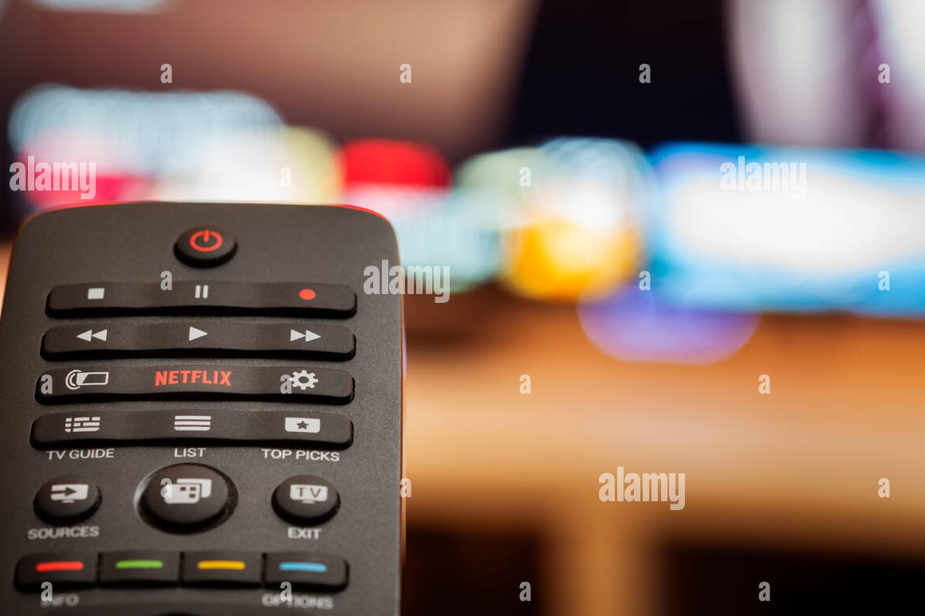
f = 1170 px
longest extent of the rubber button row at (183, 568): 36mm
